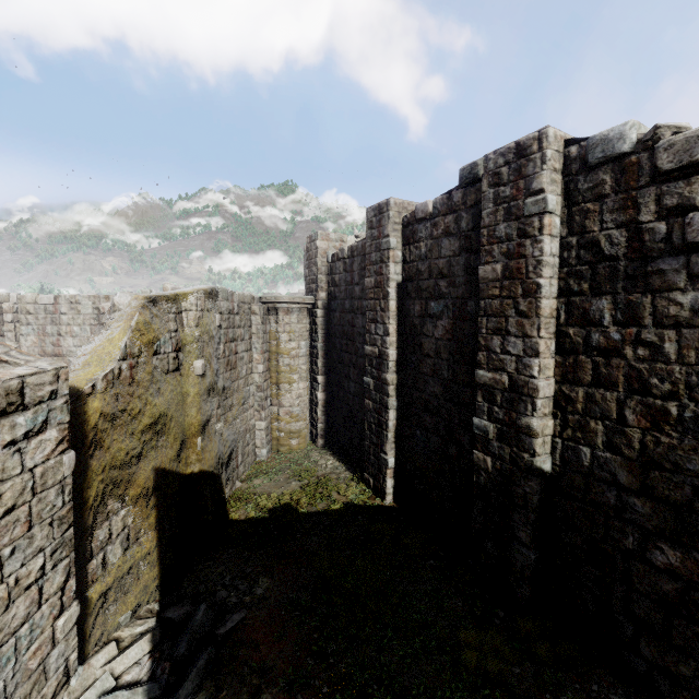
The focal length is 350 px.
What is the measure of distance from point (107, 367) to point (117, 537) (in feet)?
9.55

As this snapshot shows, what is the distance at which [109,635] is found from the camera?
571cm

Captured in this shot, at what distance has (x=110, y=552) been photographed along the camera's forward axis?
5762mm

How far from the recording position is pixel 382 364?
32.1 ft

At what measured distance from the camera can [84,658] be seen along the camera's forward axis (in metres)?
5.21

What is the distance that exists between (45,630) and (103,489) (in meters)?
1.71

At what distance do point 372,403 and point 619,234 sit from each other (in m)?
7.01

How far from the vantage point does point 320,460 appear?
1298 cm

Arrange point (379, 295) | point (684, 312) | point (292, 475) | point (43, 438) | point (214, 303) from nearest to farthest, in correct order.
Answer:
1. point (43, 438)
2. point (684, 312)
3. point (214, 303)
4. point (379, 295)
5. point (292, 475)

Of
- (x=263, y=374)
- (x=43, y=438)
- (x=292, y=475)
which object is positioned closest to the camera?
(x=43, y=438)

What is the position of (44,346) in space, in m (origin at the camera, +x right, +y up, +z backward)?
(-11.87, 0.11, -13.59)

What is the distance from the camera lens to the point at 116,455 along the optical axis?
5.70 metres

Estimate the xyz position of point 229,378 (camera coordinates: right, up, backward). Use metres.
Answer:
(-3.65, -0.88, -10.67)

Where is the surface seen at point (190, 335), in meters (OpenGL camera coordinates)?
(-3.55, 0.31, -7.81)

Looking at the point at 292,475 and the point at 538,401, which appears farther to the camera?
the point at 292,475

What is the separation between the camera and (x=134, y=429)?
612cm

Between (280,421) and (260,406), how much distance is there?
121 cm

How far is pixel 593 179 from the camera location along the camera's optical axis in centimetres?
529

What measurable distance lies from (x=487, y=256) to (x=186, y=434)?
24.4ft

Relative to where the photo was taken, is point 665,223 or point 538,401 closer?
point 665,223

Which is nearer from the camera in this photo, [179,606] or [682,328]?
[682,328]

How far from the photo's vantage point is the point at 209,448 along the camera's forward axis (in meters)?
8.56

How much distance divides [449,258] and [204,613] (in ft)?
28.1
